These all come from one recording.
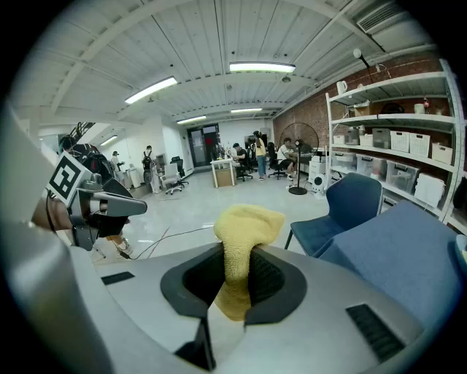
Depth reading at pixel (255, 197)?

Pixel (255, 197) sits about 2.35 metres away.

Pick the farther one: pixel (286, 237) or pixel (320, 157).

Pixel (320, 157).

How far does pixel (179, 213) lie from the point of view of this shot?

I'd say 2.07 metres.

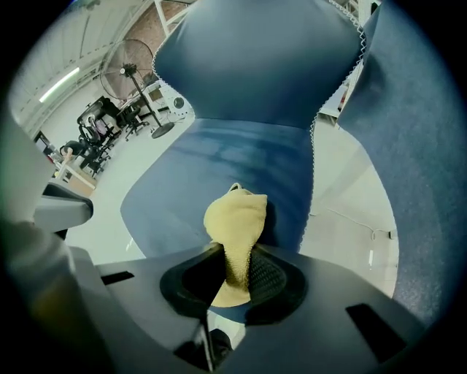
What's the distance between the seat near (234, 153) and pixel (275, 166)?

My estimate is 0.08 metres.

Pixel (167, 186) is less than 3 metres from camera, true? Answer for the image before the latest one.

Nope

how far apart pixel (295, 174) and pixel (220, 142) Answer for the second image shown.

Best guess: 0.17 metres.

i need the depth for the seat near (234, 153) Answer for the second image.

Roughly 0.21 metres from the viewpoint.

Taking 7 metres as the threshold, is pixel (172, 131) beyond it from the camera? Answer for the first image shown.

Nope

